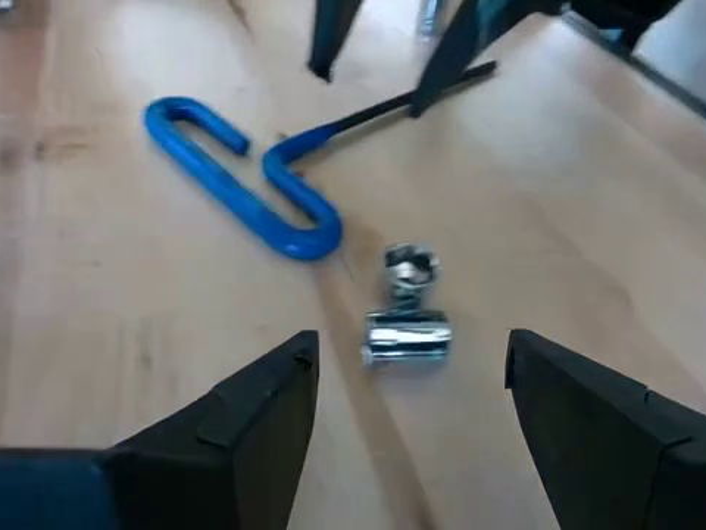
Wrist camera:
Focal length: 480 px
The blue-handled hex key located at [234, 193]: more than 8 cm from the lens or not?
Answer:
yes
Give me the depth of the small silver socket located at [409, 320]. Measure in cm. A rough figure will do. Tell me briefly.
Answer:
Roughly 13 cm from the viewpoint.
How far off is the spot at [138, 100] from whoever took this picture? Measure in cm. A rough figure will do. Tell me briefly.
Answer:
Approximately 21 cm.
